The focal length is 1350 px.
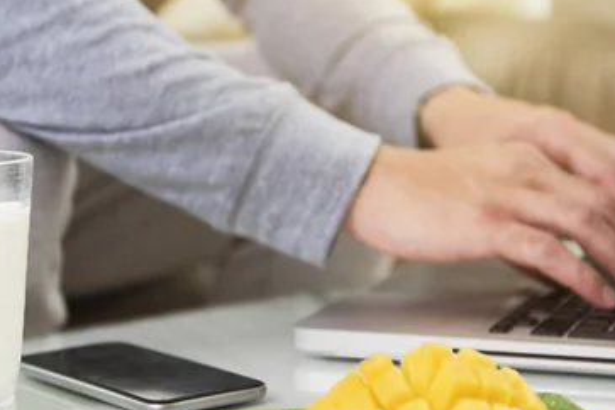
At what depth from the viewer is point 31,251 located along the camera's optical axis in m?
0.91

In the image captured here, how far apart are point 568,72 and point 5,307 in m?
1.41

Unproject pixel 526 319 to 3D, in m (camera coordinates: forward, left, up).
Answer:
(0.81, -0.13, -0.07)

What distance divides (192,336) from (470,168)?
210 mm

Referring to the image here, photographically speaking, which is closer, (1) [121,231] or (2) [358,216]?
(2) [358,216]

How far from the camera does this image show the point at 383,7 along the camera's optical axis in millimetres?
1179

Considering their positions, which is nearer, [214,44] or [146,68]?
[146,68]

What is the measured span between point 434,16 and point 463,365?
170 centimetres

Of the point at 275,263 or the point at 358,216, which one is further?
the point at 275,263

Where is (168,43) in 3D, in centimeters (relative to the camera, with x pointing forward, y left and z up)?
(87, 9, 10)

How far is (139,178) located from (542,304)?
28 cm

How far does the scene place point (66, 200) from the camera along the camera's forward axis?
3.17 ft

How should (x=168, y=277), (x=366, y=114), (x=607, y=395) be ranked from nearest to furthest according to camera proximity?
(x=607, y=395), (x=366, y=114), (x=168, y=277)

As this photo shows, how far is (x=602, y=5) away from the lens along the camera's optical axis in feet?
10.2

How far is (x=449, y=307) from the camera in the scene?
2.86 feet

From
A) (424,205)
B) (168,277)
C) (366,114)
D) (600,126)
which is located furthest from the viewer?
(600,126)

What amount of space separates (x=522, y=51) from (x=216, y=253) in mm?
751

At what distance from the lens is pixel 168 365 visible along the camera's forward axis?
0.73m

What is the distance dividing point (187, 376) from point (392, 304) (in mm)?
221

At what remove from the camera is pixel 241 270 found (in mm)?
1374

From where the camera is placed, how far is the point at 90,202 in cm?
126

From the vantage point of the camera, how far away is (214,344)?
2.81 ft

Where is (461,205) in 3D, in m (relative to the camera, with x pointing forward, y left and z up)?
(0.83, -0.09, 0.00)
